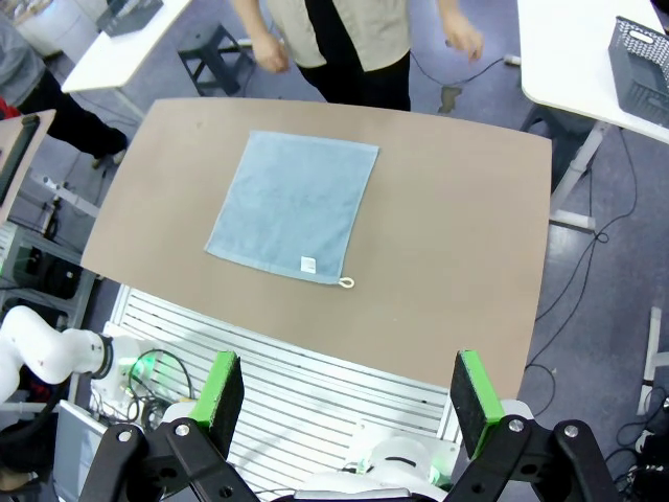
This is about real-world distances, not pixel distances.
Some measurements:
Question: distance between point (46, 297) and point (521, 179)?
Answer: About 2.164 metres

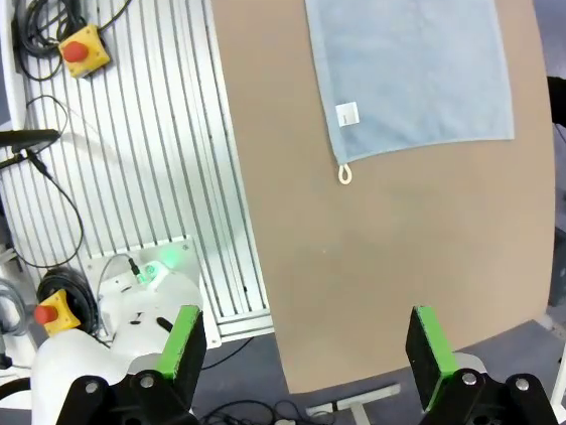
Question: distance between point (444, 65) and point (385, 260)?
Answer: About 0.338 metres

